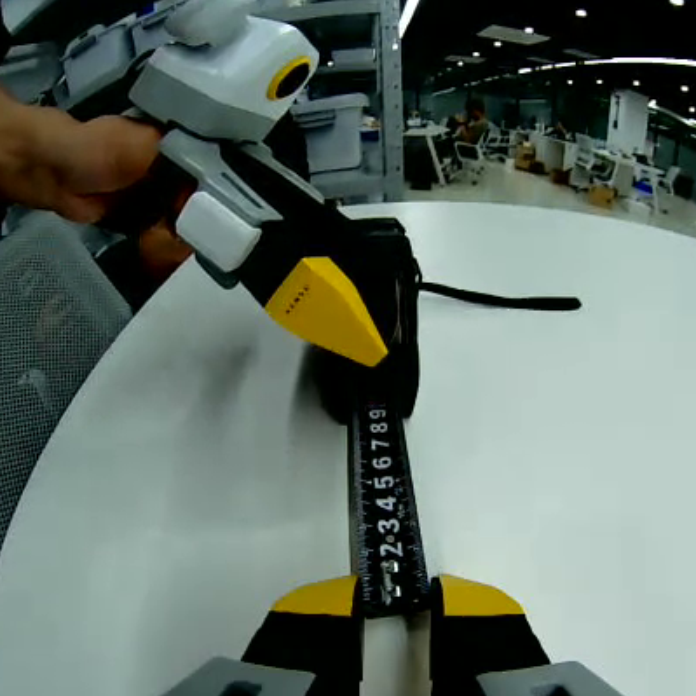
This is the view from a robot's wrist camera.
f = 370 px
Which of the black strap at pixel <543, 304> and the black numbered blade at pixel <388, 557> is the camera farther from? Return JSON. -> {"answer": "black strap"}
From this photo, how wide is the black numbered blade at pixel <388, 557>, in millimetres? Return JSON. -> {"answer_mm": 24}
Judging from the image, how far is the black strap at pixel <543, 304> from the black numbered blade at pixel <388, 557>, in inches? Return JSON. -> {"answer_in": 9.1}
